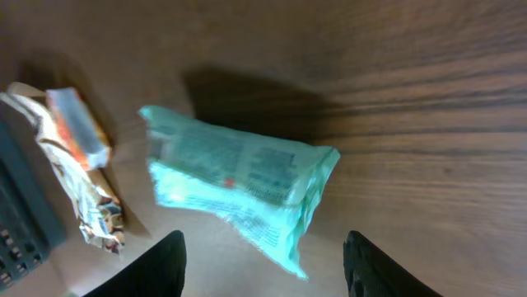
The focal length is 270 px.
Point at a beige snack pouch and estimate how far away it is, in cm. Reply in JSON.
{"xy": [97, 209], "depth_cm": 31.0}
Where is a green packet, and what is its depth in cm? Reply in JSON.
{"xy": [245, 176], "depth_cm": 13.2}
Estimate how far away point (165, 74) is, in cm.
18.7
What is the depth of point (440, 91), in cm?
10.2
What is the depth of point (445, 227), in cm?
11.9
